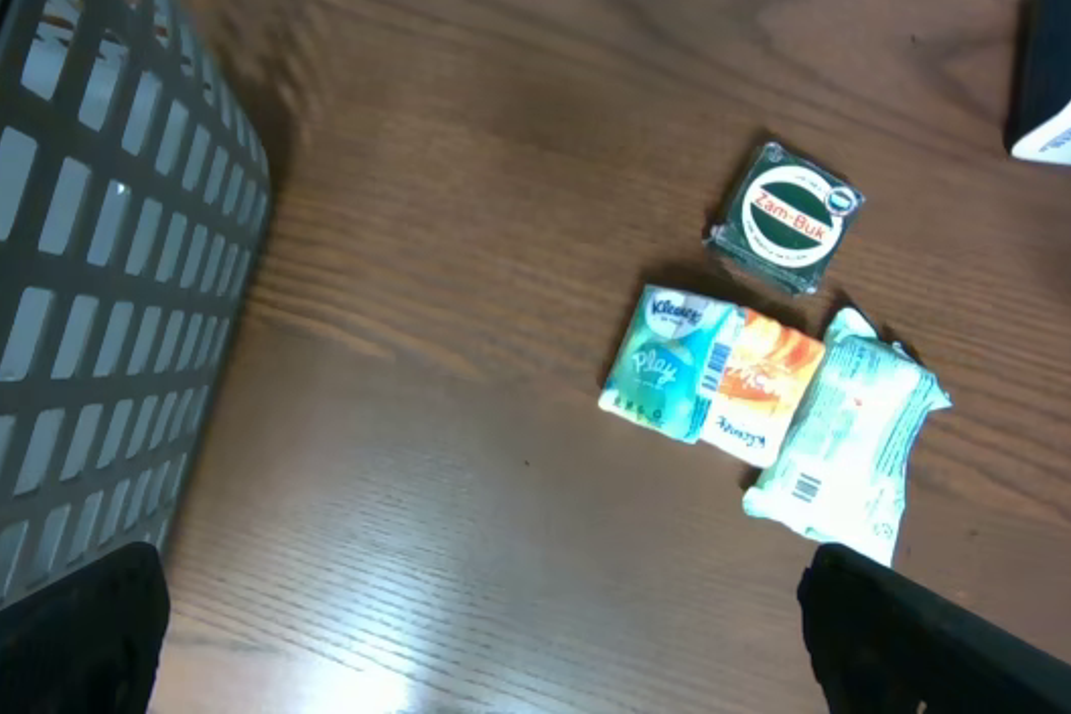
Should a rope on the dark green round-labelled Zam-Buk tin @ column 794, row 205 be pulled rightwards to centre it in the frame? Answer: No.
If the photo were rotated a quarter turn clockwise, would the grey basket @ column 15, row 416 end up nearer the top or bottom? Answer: Top.
